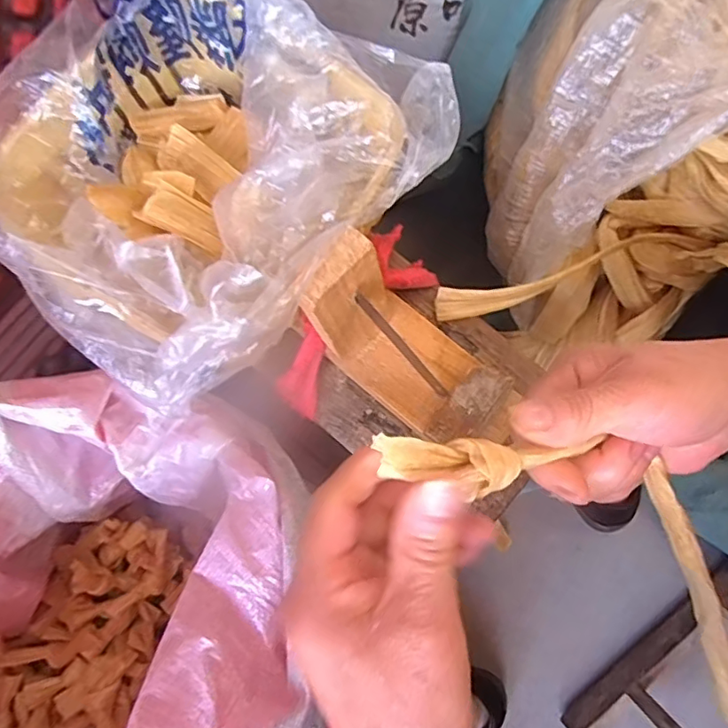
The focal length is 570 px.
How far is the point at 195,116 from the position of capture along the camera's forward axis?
1.254ft

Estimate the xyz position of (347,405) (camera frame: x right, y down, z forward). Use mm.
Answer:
(-10, 28, 380)

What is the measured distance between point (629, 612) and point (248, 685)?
20.02 inches

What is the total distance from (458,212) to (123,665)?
26.29 inches

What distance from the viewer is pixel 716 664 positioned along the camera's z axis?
299 mm

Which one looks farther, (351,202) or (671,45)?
(671,45)

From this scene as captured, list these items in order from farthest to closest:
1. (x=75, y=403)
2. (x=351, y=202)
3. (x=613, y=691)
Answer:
(x=613, y=691), (x=75, y=403), (x=351, y=202)

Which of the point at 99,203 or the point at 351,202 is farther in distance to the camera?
the point at 99,203

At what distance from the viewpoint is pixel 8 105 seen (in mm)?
315

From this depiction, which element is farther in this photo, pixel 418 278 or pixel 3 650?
pixel 3 650

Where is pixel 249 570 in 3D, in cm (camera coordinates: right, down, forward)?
(-6.5, 12.0, 33.3)

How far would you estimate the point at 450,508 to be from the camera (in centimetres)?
19.6

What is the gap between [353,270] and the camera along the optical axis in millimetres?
274

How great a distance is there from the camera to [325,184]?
0.957 feet

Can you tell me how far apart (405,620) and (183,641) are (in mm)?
176

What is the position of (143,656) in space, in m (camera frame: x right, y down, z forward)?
(-0.180, 0.243, 0.481)

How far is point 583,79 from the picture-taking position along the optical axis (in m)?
0.397

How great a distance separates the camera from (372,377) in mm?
361

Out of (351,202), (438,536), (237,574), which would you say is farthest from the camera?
(237,574)

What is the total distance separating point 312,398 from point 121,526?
0.746 ft

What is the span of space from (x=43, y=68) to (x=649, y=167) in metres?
0.359

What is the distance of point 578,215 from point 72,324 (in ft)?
1.046

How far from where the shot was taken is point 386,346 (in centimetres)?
36.6
